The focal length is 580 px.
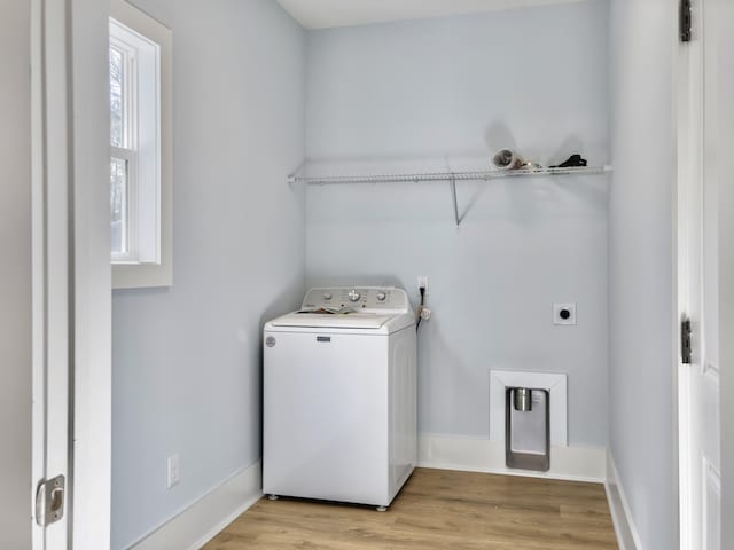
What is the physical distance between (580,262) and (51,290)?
2.81 metres

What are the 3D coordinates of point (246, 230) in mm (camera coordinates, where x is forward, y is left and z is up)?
(2703, 567, 207)

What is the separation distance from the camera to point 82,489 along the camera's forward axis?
700 mm

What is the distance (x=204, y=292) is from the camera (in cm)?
236

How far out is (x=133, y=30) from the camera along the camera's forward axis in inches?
74.8

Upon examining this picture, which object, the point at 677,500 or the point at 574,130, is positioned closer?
the point at 677,500

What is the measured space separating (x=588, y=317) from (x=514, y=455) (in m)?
0.86

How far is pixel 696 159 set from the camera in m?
1.24

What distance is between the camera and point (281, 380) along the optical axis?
8.94ft

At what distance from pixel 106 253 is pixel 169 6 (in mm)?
1705

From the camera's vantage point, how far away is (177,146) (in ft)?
7.16

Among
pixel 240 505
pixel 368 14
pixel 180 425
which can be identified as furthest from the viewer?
pixel 368 14

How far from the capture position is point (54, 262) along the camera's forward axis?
0.66 meters

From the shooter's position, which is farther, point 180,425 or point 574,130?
point 574,130

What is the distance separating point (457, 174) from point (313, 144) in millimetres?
895

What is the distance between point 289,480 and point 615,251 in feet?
6.11

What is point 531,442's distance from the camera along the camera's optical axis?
3178 millimetres

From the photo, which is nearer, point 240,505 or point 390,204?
point 240,505

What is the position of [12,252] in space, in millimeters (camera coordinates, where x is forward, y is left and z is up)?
(609, 375, 24)

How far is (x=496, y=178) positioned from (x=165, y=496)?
7.26ft

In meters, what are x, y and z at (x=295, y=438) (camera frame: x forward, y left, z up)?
(2.72, 0.34, -0.77)

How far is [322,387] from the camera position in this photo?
8.82ft

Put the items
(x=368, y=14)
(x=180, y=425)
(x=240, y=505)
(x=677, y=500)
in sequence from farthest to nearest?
(x=368, y=14) → (x=240, y=505) → (x=180, y=425) → (x=677, y=500)
